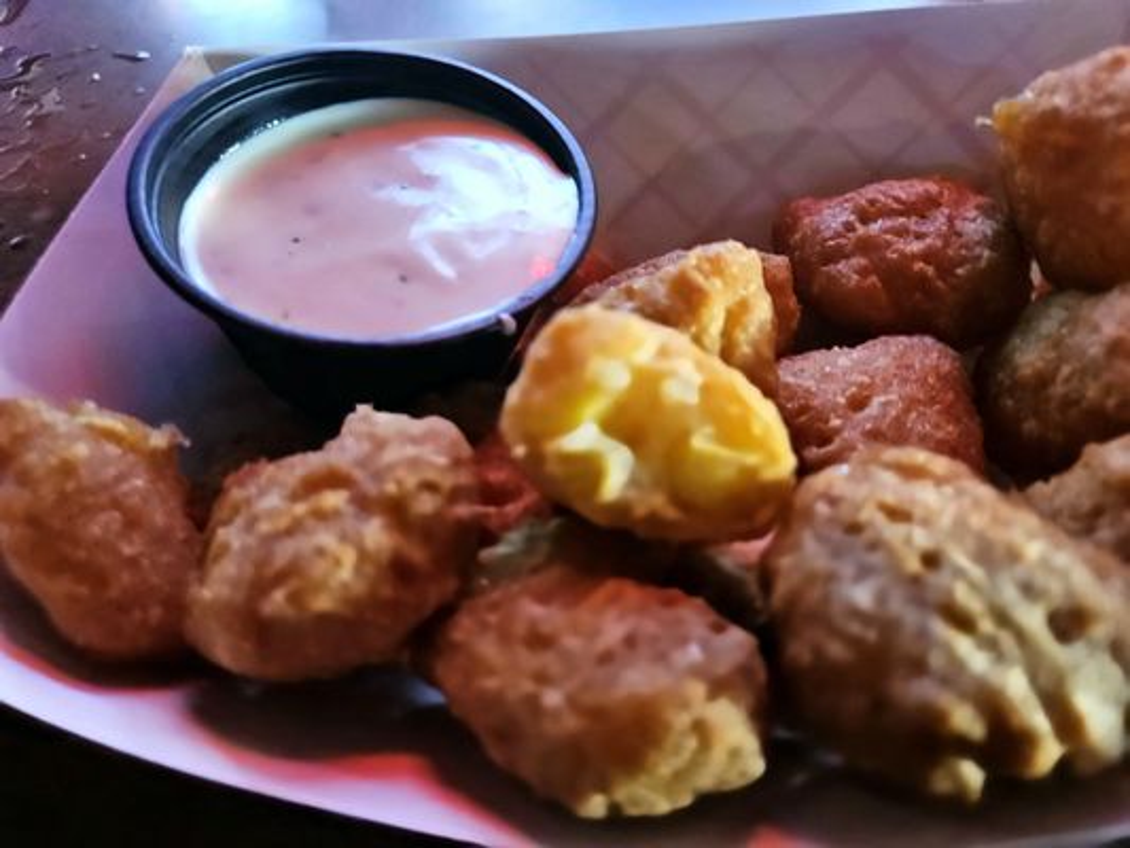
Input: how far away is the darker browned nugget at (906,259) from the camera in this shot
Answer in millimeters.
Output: 338 mm.
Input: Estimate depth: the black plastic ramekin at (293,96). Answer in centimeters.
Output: 35.5 cm.
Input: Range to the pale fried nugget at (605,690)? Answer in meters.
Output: 0.263 m.
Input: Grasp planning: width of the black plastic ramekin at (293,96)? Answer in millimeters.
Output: 63 mm.
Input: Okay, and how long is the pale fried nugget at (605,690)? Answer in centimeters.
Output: 3.9 cm.
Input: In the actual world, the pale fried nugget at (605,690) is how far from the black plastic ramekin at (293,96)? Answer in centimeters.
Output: 13.1 cm.
